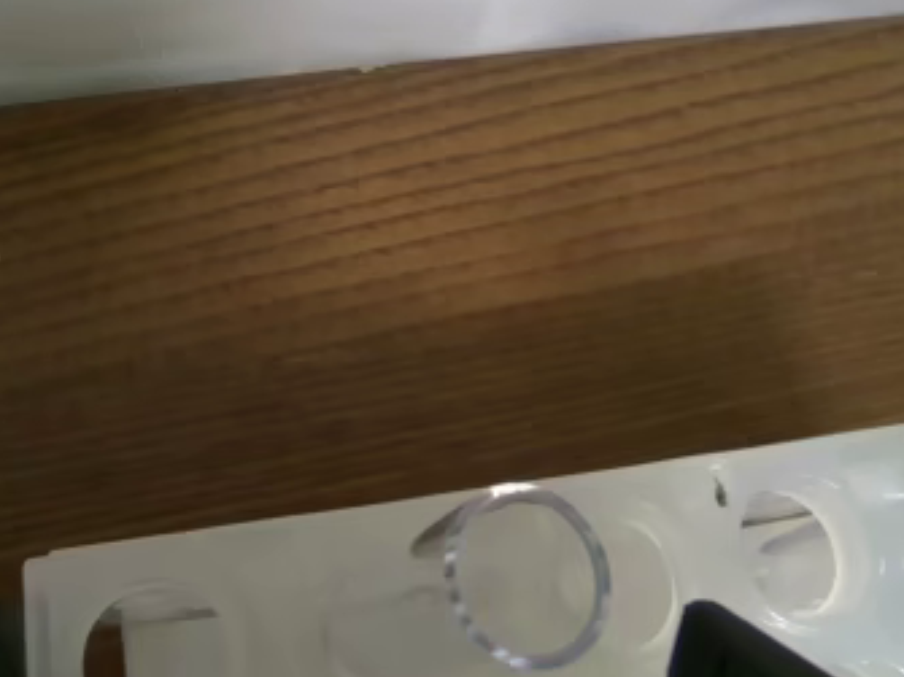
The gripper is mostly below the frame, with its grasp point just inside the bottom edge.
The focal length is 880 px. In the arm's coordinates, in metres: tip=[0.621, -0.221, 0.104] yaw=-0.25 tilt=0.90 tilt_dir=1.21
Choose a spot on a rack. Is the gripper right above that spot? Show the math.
Rack: at (306, 627)
Going straight down, the gripper lands at: (332, 662)
Gap right in the picture ≈ -0.004 m
Gap up in the picture ≈ 0.003 m
Picture right, in the arm's axes = (cos(yaw), sin(yaw)) = (cos(-0.25), sin(-0.25)) = (0.969, -0.247)
Picture up, in the arm's axes = (-sin(yaw), cos(yaw)) = (0.247, 0.969)
Move = gap right × picture right + gap up × picture up = -0.004 × (0.969, -0.247) + 0.003 × (0.247, 0.969) = (-0.003, 0.004) m
New position = tip + move = (0.621, -0.221) + (-0.003, 0.004) = (0.618, -0.217) m
Distance to move = √((-0.003)² + 0.004²) = 0.005 m
Lined up (within 0.02 m)? 0.005 < 0.02, so yes
